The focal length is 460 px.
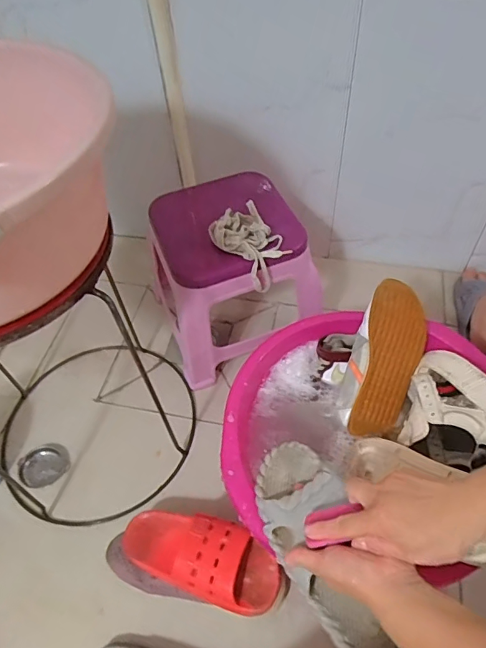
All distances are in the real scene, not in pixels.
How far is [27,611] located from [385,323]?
0.685 metres

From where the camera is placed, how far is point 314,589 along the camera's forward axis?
491 mm

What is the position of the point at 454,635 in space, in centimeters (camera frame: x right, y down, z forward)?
(16.3, 24.0, 35.3)

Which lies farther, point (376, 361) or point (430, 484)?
point (376, 361)

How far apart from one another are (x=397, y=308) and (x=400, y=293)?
2.5 centimetres

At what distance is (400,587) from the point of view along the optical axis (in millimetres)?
404

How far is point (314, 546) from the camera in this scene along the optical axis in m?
0.462

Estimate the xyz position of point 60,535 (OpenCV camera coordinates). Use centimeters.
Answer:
(-29.4, 34.0, 73.5)

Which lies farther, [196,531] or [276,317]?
[276,317]

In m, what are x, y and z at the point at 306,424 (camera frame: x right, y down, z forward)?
(0.097, 0.151, 0.691)

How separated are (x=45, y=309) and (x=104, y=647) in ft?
1.616

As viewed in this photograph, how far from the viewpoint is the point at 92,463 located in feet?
2.657

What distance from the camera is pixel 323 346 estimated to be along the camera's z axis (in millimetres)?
736

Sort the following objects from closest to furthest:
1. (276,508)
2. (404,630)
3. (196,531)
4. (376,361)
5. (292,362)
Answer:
(404,630) < (276,508) < (196,531) < (376,361) < (292,362)

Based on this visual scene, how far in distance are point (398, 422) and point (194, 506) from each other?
1.154 ft

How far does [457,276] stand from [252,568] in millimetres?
752

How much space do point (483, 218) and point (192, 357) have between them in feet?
2.131

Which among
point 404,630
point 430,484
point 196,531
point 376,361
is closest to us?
point 404,630

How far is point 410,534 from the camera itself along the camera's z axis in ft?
1.321

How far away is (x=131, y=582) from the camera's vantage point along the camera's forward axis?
65.3 cm

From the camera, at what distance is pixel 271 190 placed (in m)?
0.815

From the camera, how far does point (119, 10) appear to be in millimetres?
721

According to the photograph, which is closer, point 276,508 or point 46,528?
point 276,508
